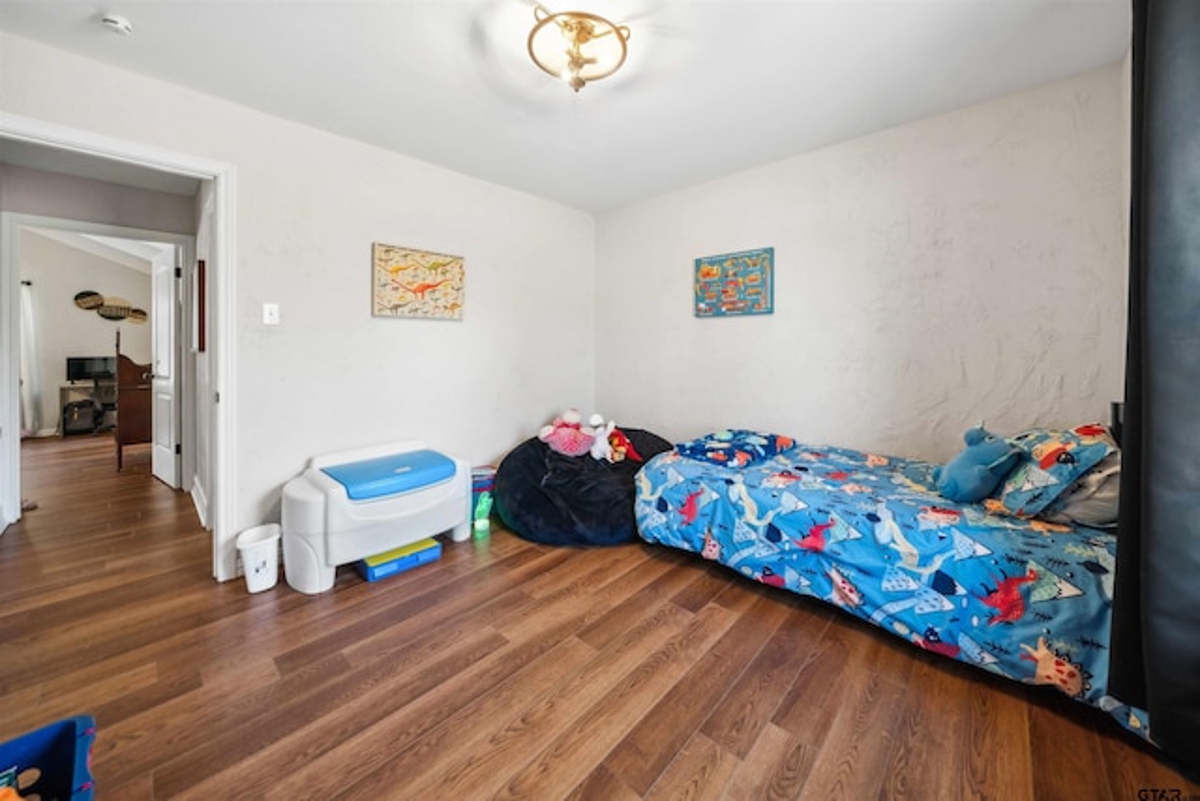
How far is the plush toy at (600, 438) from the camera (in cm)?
297.9
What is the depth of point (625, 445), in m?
3.021
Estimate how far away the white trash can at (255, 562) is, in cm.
210.2
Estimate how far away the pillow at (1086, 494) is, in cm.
153.4
